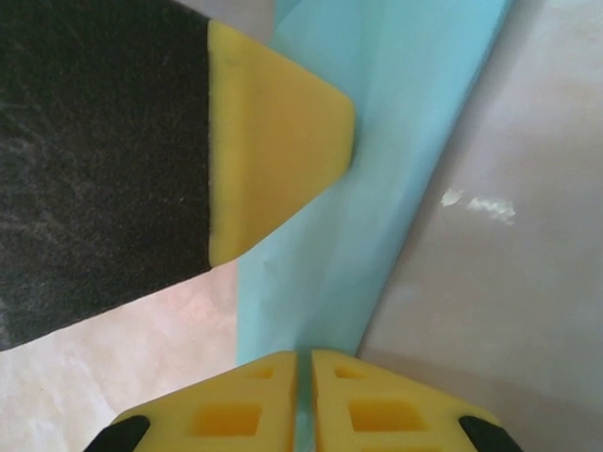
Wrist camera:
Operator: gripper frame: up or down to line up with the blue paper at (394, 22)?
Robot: up
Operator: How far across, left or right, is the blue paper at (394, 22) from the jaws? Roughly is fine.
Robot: right 2 centimetres
